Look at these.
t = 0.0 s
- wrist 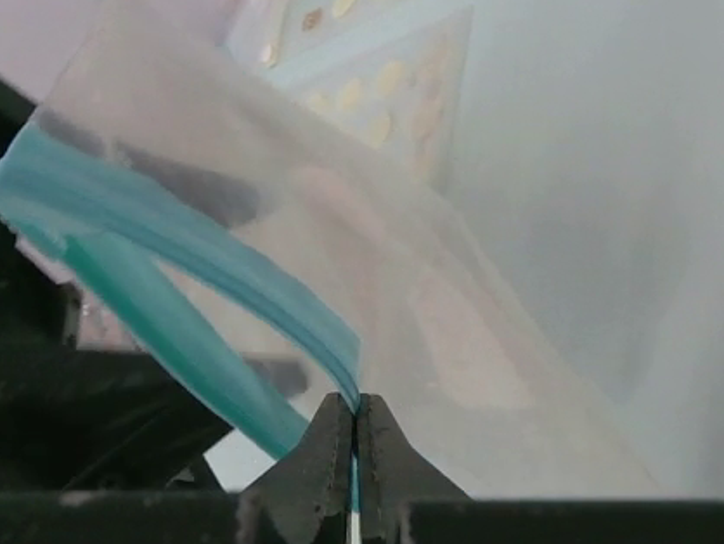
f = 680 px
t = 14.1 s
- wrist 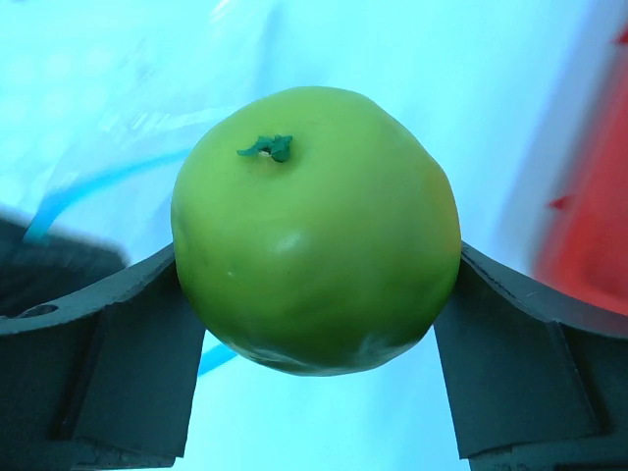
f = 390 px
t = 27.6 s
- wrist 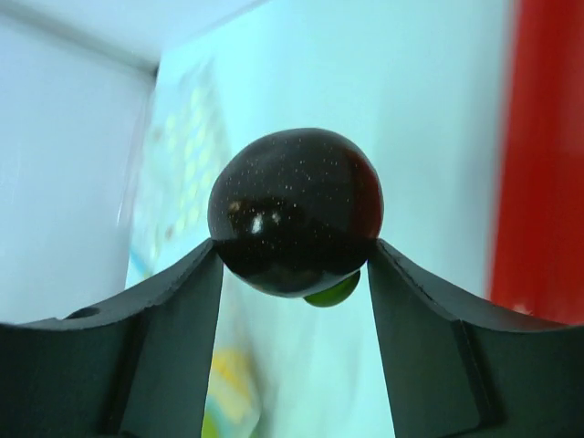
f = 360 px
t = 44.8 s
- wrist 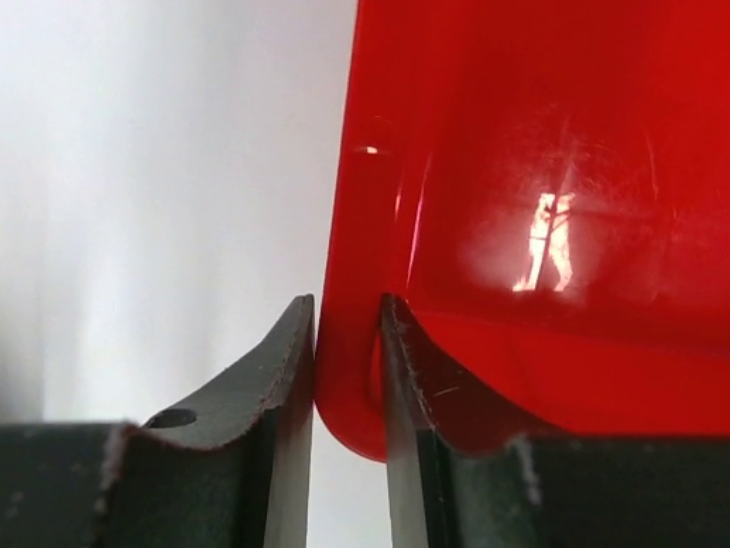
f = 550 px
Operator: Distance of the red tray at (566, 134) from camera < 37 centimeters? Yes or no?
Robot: Yes
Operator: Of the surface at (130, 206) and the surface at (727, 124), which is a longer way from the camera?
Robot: The surface at (130, 206)
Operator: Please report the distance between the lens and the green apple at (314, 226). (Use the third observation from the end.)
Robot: 8.9 centimeters
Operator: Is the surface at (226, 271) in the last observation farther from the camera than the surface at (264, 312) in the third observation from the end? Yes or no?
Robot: Yes
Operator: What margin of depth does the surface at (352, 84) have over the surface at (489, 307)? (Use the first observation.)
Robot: 14.7 centimeters
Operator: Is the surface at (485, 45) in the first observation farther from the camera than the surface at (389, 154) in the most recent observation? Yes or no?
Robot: Yes
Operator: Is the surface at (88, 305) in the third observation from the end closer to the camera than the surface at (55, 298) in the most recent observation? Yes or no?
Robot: Yes
